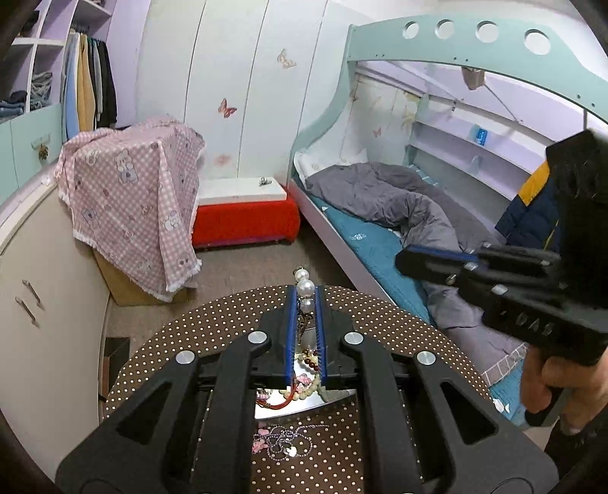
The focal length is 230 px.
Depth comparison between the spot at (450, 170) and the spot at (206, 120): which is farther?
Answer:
The spot at (450, 170).
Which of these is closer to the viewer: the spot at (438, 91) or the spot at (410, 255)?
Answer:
The spot at (410, 255).
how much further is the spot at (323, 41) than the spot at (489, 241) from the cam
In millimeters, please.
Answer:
223 millimeters.
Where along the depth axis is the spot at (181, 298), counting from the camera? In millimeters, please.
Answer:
1071 millimeters.
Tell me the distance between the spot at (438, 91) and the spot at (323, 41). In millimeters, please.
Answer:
1108 millimeters.
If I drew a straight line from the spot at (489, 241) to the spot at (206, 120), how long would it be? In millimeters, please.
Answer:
1798 millimeters.
